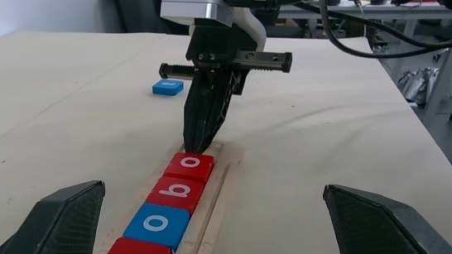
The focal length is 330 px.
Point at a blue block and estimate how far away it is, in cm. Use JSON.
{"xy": [160, 225], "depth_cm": 19.4}
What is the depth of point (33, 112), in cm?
38.8
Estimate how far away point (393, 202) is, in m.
0.08
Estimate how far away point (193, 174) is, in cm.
23.7
